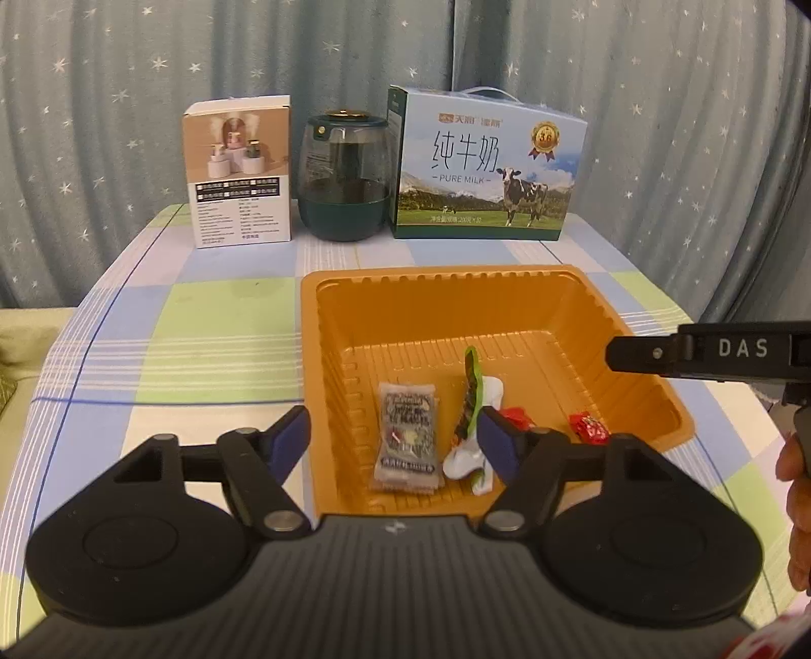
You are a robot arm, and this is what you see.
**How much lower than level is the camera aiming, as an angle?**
approximately 41°

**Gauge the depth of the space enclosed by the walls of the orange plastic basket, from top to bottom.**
approximately 2.6 inches

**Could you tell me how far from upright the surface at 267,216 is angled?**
approximately 3°

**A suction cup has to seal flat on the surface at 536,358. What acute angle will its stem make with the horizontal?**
approximately 88°

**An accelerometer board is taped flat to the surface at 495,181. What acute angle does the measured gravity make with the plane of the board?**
approximately 3°

